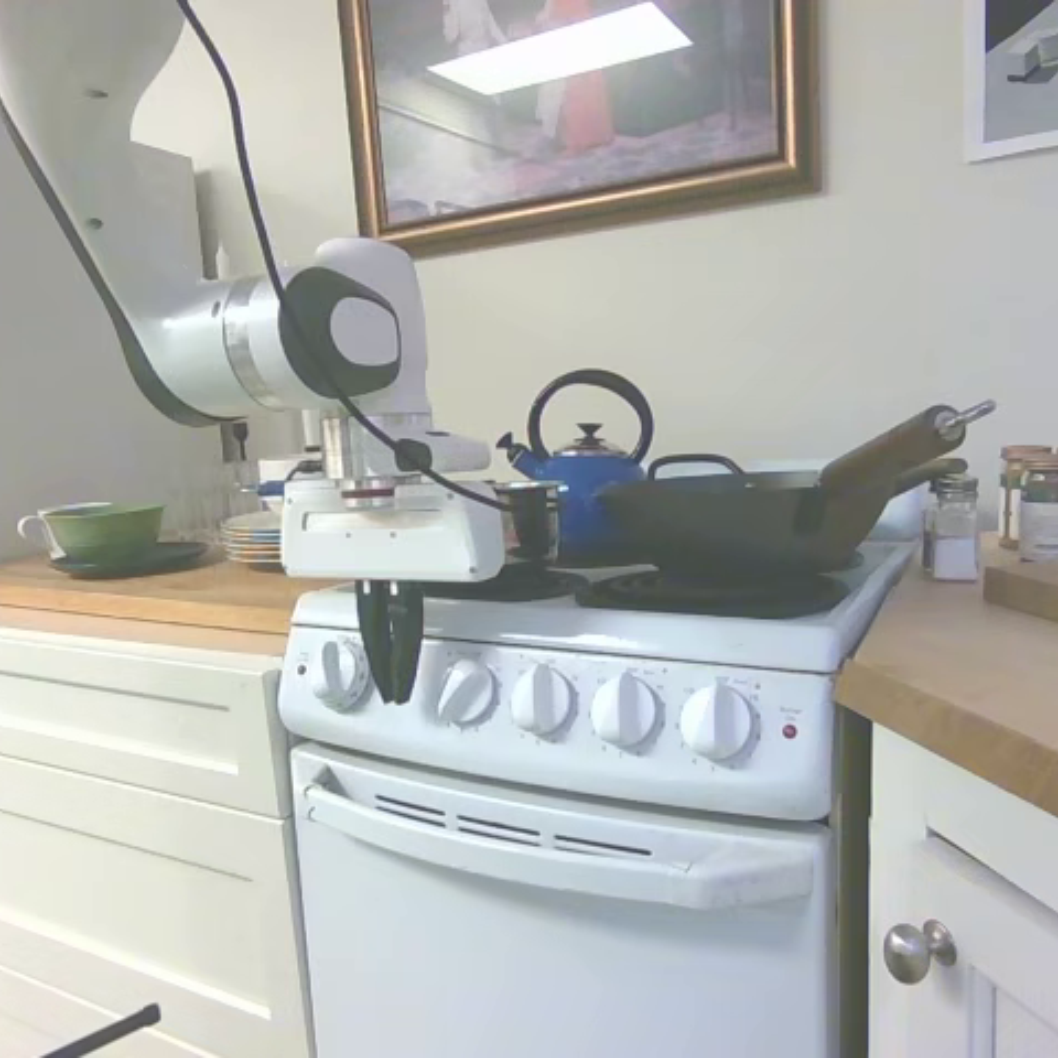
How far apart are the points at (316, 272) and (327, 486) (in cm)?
18.5
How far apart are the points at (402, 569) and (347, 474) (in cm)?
8.1
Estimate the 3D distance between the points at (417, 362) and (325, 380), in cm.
11.0
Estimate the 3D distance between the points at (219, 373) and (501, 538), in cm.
22.3
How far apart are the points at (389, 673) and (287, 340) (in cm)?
27.2
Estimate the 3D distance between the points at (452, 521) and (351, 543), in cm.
10.0
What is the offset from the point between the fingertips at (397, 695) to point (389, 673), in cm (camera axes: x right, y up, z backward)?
-0.4, 2.0, 1.2
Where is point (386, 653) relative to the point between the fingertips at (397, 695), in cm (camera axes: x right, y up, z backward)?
-0.7, 3.4, 0.7
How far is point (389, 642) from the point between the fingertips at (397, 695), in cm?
4.7
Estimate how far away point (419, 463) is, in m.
0.621
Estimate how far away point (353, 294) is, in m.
0.567
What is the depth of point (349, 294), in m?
0.564
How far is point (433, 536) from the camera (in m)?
0.640
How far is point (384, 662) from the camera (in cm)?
68.4
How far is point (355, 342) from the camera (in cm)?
57.0
